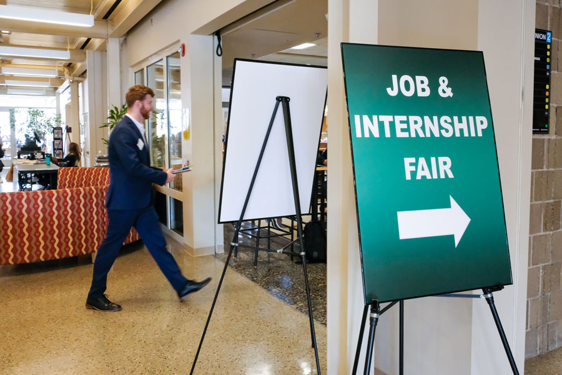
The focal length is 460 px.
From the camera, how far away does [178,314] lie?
3348mm

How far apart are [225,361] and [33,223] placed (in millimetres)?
2713

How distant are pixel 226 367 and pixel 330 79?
5.34ft

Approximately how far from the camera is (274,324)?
313cm

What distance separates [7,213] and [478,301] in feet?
13.2

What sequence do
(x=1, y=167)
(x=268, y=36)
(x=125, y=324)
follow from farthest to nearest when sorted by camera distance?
(x=1, y=167) → (x=268, y=36) → (x=125, y=324)

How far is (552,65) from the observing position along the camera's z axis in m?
2.45

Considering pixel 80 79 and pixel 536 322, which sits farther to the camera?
pixel 80 79

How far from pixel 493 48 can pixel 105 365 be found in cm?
252

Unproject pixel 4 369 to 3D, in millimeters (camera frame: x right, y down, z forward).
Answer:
(-1512, 994, 2527)

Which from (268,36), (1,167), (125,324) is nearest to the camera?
(125,324)

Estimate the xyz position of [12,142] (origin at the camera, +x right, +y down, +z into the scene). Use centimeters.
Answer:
(-1047, -176, 1803)

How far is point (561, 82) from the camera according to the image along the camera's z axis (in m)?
2.52

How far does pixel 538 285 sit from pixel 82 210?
3.96 meters

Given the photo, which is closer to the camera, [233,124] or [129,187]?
[233,124]

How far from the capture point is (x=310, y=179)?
9.61ft

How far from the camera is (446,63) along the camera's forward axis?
168 cm

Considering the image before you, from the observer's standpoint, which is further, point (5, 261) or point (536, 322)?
point (5, 261)

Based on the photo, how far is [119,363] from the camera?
8.53ft

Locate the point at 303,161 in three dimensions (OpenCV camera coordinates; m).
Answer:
(0.14, -0.16, 2.84)

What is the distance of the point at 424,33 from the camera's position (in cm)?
212

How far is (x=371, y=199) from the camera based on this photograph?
153cm

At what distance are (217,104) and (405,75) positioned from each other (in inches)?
144
